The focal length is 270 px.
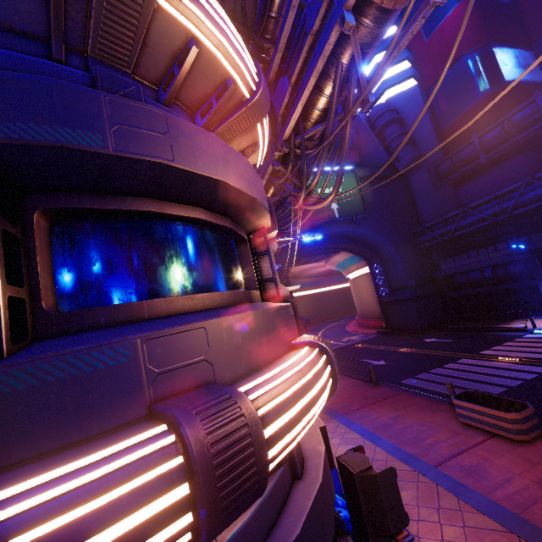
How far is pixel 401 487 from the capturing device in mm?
7254

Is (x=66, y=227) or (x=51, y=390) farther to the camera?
(x=66, y=227)

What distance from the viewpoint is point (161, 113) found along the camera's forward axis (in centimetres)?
296

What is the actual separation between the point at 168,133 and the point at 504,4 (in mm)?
44889

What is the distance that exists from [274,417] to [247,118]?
4.52 m

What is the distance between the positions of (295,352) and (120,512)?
8.12 feet

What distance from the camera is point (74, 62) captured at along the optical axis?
2861 mm

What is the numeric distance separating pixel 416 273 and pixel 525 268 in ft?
30.1

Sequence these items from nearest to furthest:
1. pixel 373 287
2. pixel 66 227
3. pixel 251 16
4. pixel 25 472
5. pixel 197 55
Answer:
pixel 25 472, pixel 66 227, pixel 197 55, pixel 251 16, pixel 373 287

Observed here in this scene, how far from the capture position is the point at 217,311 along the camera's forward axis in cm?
321

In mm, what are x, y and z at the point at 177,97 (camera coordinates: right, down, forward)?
(-1305, -2415, 3779)

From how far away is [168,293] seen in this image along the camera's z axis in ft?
10.7

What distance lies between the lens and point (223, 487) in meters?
1.68

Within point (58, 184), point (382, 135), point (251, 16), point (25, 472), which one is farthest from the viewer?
point (382, 135)

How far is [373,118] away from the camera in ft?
101

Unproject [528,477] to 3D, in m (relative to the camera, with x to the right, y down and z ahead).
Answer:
(6.31, 5.06, 6.65)

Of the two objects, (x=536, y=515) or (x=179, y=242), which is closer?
(x=179, y=242)

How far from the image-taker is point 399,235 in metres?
30.5

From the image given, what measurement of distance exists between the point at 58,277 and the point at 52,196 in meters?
0.80

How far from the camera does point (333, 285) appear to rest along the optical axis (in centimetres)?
7344

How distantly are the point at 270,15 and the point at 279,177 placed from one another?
5133 mm

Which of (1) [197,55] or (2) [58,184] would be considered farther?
(1) [197,55]

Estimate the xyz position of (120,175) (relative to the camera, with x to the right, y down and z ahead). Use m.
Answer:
(-1.53, -0.97, 2.76)
